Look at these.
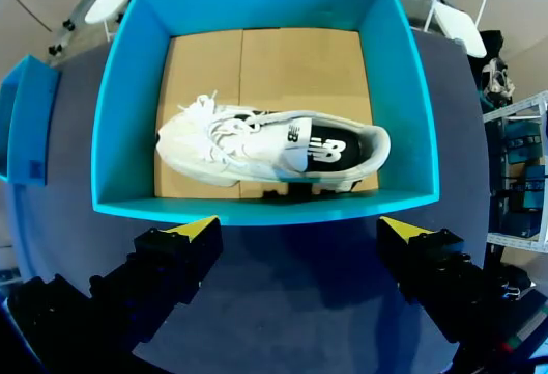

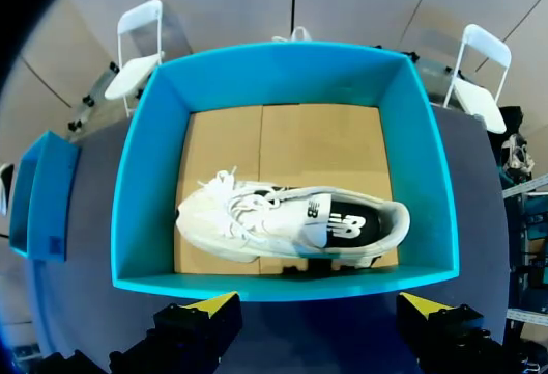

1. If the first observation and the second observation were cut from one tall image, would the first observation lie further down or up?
down
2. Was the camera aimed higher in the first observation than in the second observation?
no
